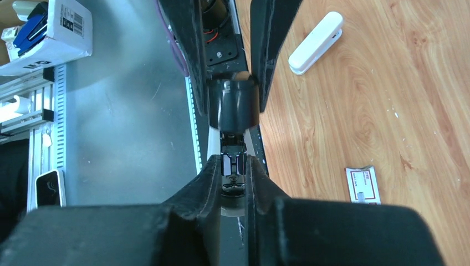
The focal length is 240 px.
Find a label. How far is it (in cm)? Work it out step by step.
Pixel: (361, 177)
Endpoints: (349, 188), (377, 183)
Apparent size = √((377 − 349)² + (188 − 183)²) = 28 px
Physical size ≈ 3.9 cm
Depth = focal length × physical size ÷ apparent size = 240 × 3.9 ÷ 28 = 33.4 cm
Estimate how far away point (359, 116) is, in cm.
37.8
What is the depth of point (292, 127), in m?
0.408
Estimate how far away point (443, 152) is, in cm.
33.5
